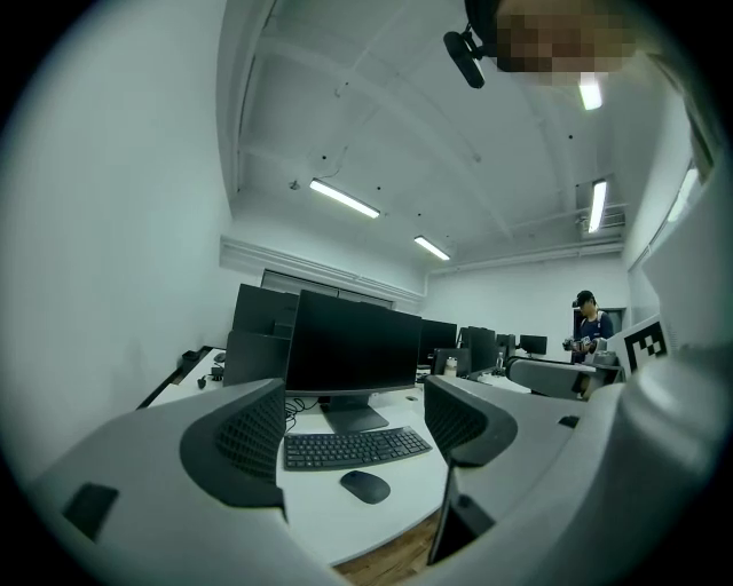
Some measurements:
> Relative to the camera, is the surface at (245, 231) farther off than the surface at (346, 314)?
Yes
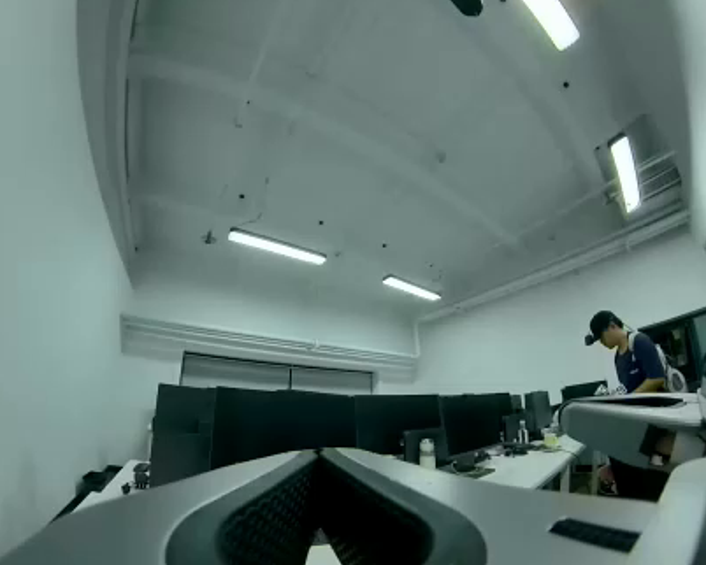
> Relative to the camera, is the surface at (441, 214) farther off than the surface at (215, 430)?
Yes
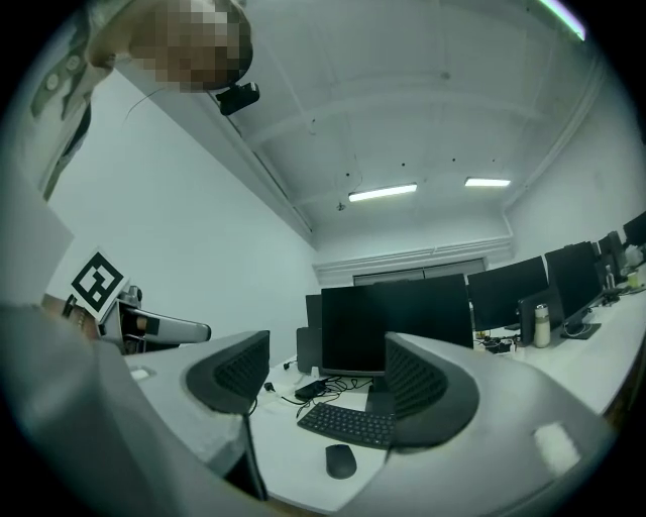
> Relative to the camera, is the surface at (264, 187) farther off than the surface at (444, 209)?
No
